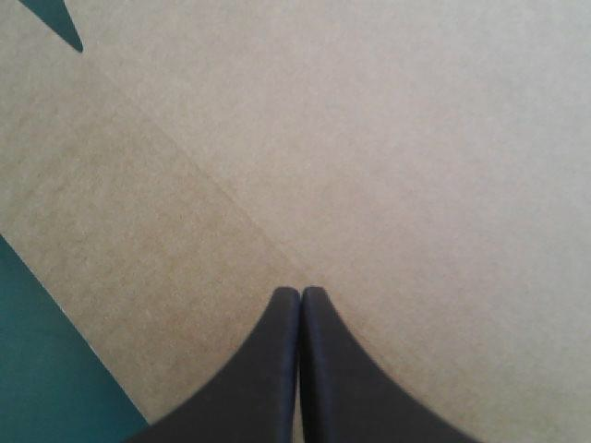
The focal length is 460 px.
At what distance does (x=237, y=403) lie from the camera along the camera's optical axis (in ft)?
0.225

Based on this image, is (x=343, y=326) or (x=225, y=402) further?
(x=343, y=326)

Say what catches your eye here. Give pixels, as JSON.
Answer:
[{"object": "box", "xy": [370, 138]}]

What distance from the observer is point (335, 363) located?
3.23 inches

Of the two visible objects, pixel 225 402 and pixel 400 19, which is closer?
pixel 225 402

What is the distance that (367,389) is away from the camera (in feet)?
0.242

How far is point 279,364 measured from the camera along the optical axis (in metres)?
0.081

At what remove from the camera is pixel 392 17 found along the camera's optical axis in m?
0.233

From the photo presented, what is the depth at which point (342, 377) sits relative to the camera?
78 millimetres

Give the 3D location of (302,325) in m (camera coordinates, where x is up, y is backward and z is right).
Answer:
(-0.028, -0.101, 0.002)

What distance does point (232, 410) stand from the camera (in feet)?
0.218

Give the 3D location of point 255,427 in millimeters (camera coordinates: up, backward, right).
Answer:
(-30, -61, -5)

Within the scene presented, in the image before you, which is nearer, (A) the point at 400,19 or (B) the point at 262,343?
(B) the point at 262,343

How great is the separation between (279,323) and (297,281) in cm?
10.5

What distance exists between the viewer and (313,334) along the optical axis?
0.093 meters

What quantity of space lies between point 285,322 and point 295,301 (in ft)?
0.038

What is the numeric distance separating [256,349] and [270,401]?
0.018 meters
